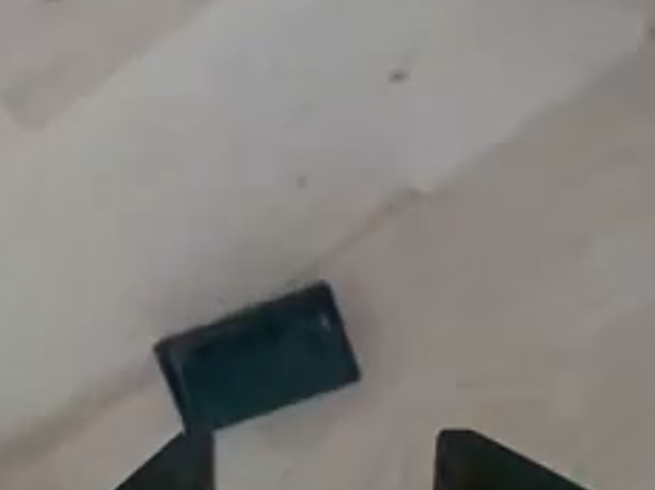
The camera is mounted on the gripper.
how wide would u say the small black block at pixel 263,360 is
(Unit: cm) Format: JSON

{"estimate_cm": 3.5}

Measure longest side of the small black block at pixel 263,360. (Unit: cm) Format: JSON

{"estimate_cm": 6.2}

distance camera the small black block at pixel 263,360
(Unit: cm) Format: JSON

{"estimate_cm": 31.0}

